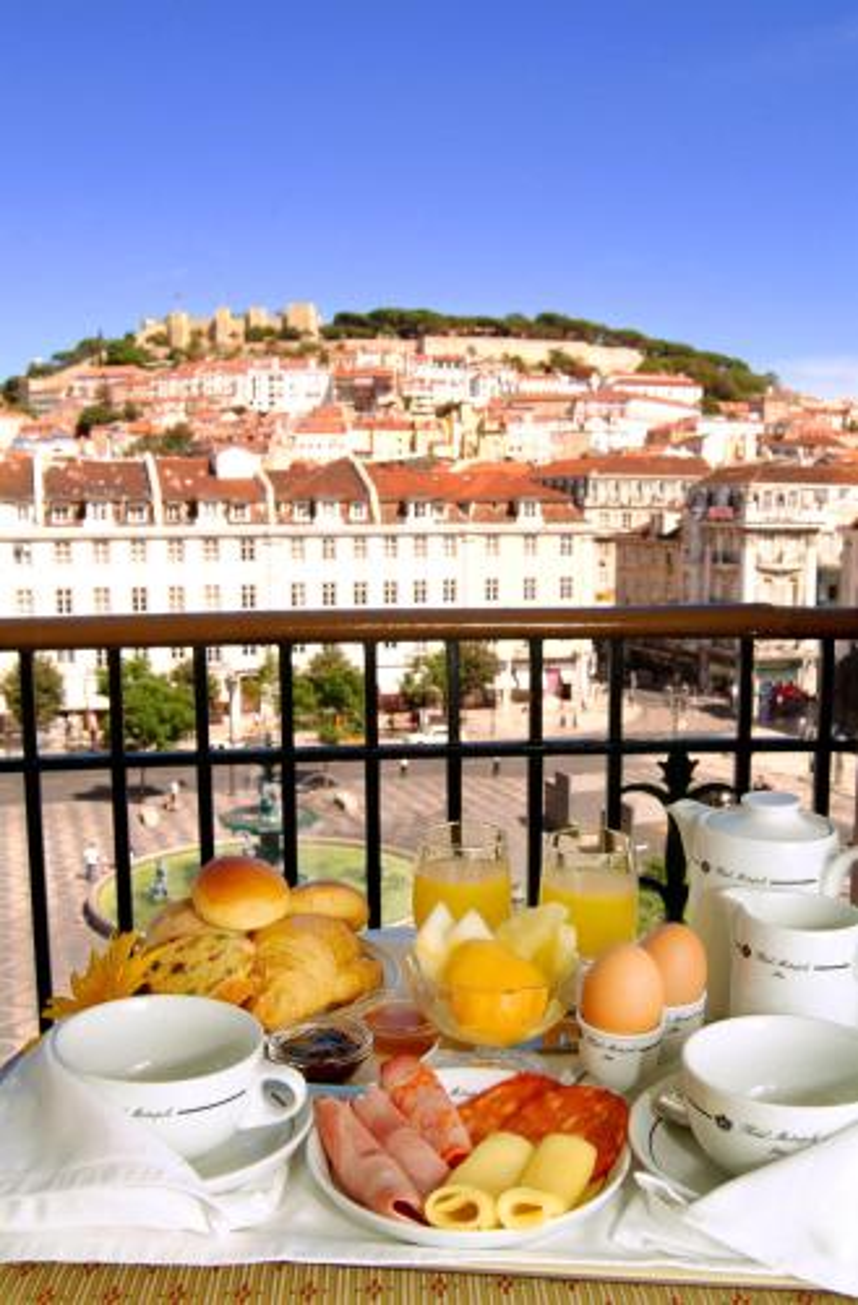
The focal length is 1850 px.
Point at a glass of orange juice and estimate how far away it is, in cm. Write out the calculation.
Pixel: (593, 886)
Edges: (575, 826), (611, 943)
Size in pixels = √((611 − 575)² + (943 − 826)²) = 122 px
True size ≈ 7.7 cm
Depth = focal length × true size / size in pixels = 1850 × 7.7 / 122 = 116.8 cm
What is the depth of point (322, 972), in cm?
110.5
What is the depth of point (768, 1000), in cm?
101.6
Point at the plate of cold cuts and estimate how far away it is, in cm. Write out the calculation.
Pixel: (468, 1154)
Edges: (309, 1152), (629, 1154)
Size in pixels = √((629 − 309)² + (1154 − 1152)²) = 320 px
True size ≈ 16.0 cm
Depth = focal length × true size / size in pixels = 1850 × 16.0 / 320 = 92.5 cm
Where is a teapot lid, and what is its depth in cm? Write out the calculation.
Pixel: (770, 818)
Edges: (713, 815), (833, 826)
Size in pixels = √((833 − 713)² + (826 − 815)²) = 121 px
True size ≈ 7.3 cm
Depth = focal length × true size / size in pixels = 1850 × 7.3 / 121 = 111.6 cm
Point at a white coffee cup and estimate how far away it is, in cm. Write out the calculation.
Pixel: (181, 1066)
Edges: (53, 1029), (303, 1102)
Size in pixels = √((303 − 53)² + (1102 − 1029)²) = 260 px
True size ≈ 14.1 cm
Depth = focal length × true size / size in pixels = 1850 × 14.1 / 260 = 100.3 cm
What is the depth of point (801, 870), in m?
1.08
